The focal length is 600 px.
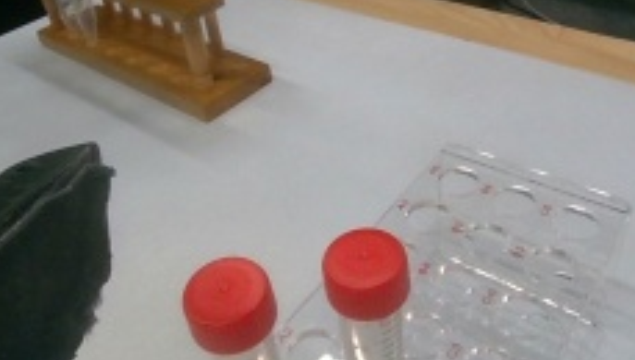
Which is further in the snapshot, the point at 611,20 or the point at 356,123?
the point at 611,20

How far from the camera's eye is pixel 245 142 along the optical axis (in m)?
0.404

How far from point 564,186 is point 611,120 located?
0.171 metres

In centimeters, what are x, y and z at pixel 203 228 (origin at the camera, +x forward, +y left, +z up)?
(34.5, 6.4, -2.7)

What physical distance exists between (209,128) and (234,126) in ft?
0.057

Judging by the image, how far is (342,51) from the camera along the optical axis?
1.592 ft

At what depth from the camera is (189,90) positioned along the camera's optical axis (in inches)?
17.19

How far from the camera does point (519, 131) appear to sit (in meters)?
0.378

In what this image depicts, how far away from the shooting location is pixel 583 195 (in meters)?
0.231

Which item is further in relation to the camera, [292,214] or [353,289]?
[292,214]

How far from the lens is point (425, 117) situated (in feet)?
1.321

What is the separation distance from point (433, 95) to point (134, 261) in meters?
0.227

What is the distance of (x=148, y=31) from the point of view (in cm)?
51.8

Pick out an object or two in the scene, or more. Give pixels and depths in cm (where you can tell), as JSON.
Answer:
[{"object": "wooden rack", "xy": [142, 34], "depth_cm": 51.7}, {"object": "clear plastic rack", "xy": [519, 220]}]

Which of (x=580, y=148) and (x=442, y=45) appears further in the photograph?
(x=442, y=45)

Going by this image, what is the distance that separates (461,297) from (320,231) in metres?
0.137

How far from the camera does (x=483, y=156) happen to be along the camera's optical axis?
0.835 feet

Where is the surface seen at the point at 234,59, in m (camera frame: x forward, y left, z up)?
(0.464, 0.064, 0.094)
